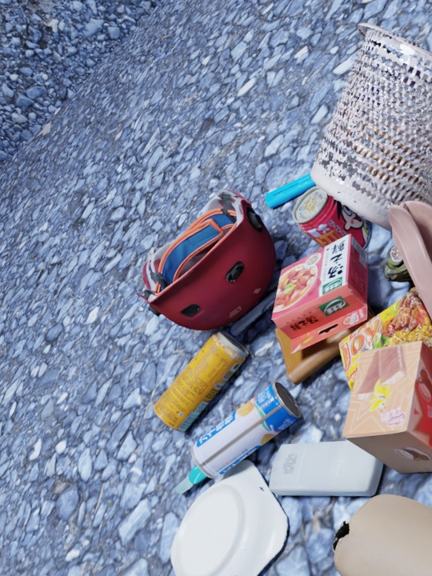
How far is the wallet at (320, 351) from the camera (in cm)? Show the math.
Opposite edges: (275, 330), (354, 330)
Physical size: about 10.1 cm
Size in pixels = 354 - 275 = 79 px
Focal length: about 730 px
Distance = focal length * physical size / size in pixels = 730 * 10.1 / 79 = 93.3 cm
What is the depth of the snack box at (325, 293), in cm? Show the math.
Opposite edges: (271, 319), (367, 268)
Physical size: about 13.4 cm
Size in pixels = sqrt((367 - 271)^2 + (319 - 268)^2) = 109 px
Distance = focal length * physical size / size in pixels = 730 * 13.4 / 109 = 89.7 cm
